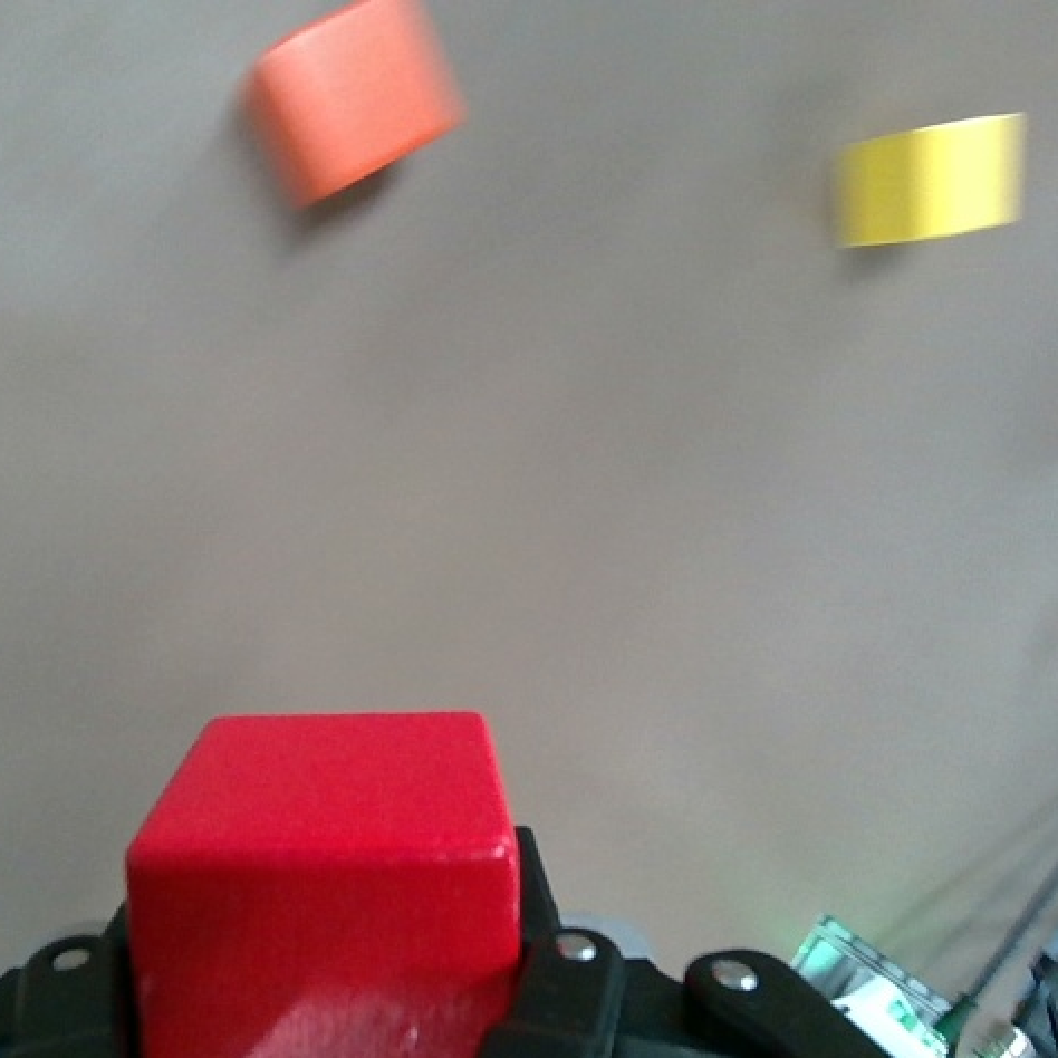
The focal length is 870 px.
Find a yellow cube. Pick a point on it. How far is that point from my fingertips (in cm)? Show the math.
Where the fingertips would meet: at (350, 872), depth ≈ 16.4 cm
Yellow cube: at (931, 179), depth ≈ 40.6 cm
Forward = object depth - fingertip depth = 40.6 - 16.4 = 24.2 cm
Right of the fingertips ≈ 26.0 cm
Down from the fingertips ≈ -23.6 cm
Distance = sqrt(forward^2 + right^2 + down^2) = sqrt(24.2^2 + 26.0^2 + (-23.6)^2) = 42.6 cm
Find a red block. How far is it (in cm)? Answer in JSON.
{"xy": [324, 882], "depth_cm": 10.8}
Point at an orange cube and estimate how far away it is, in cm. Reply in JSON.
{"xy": [353, 99], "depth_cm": 30.0}
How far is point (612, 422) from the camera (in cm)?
42.2
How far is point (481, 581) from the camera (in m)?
0.41
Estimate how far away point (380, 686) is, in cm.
40.6
